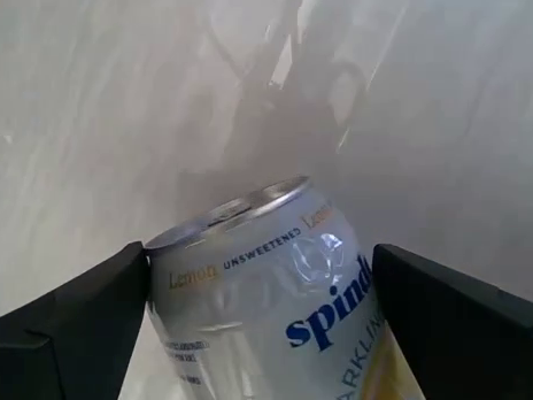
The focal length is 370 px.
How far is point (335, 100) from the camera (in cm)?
12.8
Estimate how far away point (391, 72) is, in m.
0.123
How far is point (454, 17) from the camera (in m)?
0.117
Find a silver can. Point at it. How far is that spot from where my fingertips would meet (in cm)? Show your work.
Where the fingertips would meet: at (265, 260), depth: about 10.9 cm
Silver can: at (299, 289), depth: about 8.7 cm
Ahead = object depth - fingertip depth = 8.7 - 10.9 = -2.2 cm
Right of the fingertips: about 0.6 cm
Down from the fingertips: about 0.3 cm
Distance = sqrt(ahead^2 + right^2 + down^2) = sqrt((-2.2)^2 + 0.6^2 + 0.3^2) = 2.3 cm
